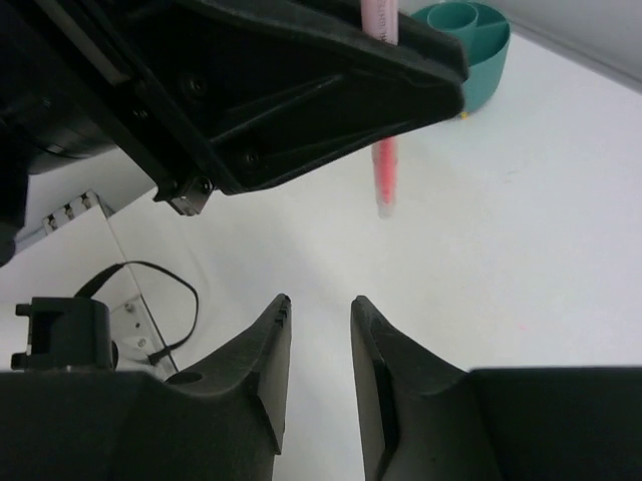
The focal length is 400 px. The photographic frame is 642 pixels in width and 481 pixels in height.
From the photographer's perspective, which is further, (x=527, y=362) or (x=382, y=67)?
(x=527, y=362)

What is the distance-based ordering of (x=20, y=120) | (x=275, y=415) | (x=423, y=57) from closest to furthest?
(x=275, y=415), (x=423, y=57), (x=20, y=120)

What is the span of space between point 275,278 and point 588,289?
353mm

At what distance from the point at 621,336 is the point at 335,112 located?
41.7 cm

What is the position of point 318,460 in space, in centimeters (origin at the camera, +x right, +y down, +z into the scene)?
(-0.8, 21.4, 38.7)

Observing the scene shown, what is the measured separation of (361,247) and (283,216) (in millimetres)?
119

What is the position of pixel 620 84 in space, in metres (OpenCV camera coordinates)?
(0.425, -0.229, 0.564)

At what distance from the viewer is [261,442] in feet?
0.25

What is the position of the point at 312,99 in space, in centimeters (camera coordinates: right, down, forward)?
(-0.4, -4.4, 12.1)

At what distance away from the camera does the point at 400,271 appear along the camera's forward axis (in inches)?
18.45

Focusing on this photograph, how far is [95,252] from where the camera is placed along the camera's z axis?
56.7cm

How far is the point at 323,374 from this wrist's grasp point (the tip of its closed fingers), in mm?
303

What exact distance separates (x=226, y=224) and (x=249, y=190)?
1.389 ft

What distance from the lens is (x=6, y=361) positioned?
0.49m

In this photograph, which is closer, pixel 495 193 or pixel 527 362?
pixel 527 362

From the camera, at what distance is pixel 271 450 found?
0.09m

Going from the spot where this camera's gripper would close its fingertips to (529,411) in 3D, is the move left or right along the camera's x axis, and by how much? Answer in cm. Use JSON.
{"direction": "right", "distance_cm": 1.9}

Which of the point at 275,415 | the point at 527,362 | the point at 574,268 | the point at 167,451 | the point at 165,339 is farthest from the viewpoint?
the point at 165,339

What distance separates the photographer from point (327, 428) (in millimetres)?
400

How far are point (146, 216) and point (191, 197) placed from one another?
498 mm

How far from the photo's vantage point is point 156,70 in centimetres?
11.0

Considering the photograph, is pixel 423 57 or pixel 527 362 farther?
pixel 527 362

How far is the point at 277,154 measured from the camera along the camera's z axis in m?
0.14

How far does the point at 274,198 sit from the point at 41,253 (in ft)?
1.20

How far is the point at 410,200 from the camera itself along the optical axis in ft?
1.69

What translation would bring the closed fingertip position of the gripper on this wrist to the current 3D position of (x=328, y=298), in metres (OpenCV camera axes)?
(0.005, 0.042, 0.320)

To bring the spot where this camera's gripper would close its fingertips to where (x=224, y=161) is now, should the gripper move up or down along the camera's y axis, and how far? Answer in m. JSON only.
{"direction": "up", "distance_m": 0.050}
